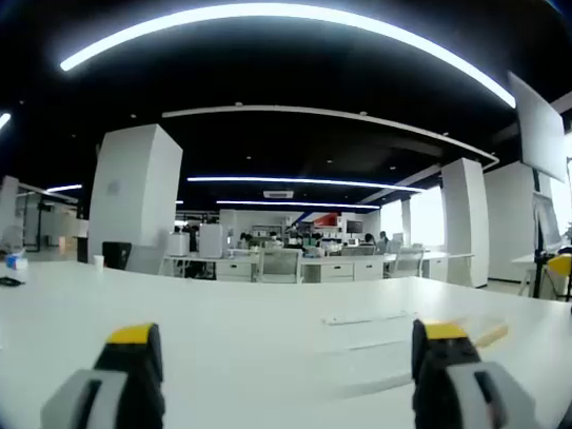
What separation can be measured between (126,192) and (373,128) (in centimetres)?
379.9

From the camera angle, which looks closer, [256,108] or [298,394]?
[298,394]

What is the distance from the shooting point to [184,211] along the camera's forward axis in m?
5.368

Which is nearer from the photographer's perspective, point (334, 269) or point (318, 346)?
point (318, 346)

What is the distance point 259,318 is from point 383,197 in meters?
5.628

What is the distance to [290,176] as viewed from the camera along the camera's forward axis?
17.215ft

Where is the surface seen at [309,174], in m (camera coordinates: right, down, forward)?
(0.540, -0.935, 5.114)

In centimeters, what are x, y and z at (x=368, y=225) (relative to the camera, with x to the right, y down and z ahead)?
(209.3, 25.7, 539.0)

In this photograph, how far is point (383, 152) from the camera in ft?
12.929

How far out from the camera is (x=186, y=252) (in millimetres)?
2639

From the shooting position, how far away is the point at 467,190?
10.952ft

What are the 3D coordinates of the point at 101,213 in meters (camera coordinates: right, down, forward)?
(-2.655, -0.047, 2.383)

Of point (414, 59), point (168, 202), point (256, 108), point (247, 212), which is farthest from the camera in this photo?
point (247, 212)

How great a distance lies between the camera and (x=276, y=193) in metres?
5.233

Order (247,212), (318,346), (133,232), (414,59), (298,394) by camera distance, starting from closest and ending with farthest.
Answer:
1. (298,394)
2. (318,346)
3. (414,59)
4. (133,232)
5. (247,212)

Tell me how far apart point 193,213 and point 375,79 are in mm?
4992

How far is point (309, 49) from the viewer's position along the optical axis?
1.826 m

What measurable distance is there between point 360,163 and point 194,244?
364.5cm

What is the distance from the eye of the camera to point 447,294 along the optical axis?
2.206ft

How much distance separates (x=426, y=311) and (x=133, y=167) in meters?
3.372

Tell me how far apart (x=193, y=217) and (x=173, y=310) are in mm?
5238

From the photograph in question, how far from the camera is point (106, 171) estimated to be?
248.2cm

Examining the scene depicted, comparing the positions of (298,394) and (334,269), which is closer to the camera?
(298,394)
